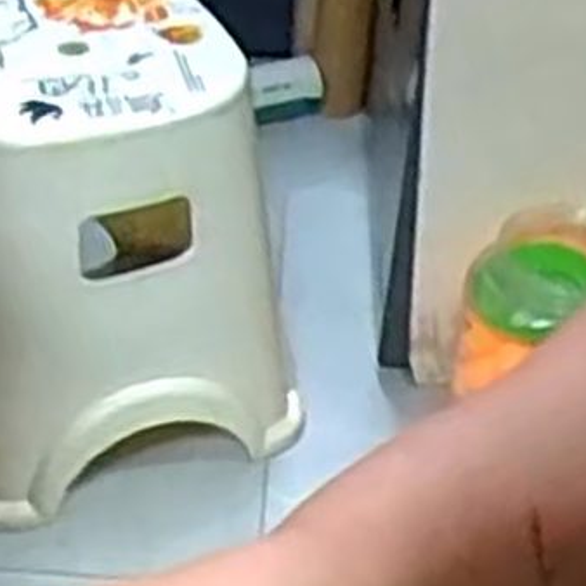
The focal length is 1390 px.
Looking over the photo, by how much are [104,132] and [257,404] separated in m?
0.324

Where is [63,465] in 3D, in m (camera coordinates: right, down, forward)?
(-0.201, 0.150, 1.197)

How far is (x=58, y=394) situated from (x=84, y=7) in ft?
1.109

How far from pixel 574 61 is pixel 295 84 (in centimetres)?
59.6

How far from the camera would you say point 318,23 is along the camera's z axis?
172.8 centimetres

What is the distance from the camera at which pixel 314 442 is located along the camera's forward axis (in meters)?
1.338

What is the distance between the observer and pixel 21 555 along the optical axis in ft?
3.934

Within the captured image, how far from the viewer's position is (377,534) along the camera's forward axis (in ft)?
0.885

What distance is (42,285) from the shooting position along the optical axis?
3.682ft

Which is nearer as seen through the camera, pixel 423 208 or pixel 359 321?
pixel 423 208

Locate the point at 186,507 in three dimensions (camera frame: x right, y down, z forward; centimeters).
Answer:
(-9.9, 19.9, 127.9)

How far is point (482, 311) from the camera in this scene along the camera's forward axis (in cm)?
120.3

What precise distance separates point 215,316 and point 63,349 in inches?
5.29

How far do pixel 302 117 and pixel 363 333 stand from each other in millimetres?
317

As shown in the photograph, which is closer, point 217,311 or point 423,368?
point 217,311

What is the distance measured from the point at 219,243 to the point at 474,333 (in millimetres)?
233

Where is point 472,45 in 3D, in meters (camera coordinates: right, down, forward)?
(0.147, -0.203, 1.177)

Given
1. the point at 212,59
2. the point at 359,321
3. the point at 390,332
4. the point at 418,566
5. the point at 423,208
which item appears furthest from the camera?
the point at 359,321

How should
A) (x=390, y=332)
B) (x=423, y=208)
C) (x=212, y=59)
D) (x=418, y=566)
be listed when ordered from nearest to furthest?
(x=418, y=566)
(x=212, y=59)
(x=423, y=208)
(x=390, y=332)

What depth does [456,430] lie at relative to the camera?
294mm

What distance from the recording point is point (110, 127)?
3.481 feet

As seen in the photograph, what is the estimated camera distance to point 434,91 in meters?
1.203

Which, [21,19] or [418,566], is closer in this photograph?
[418,566]
